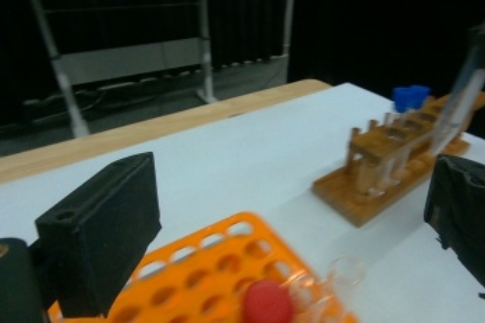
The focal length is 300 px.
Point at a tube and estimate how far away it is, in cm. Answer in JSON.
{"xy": [268, 302], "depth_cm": 10.8}
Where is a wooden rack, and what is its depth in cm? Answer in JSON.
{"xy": [378, 177], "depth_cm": 30.8}
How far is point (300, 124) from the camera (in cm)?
46.9
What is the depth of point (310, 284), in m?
0.195
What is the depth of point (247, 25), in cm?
236.3
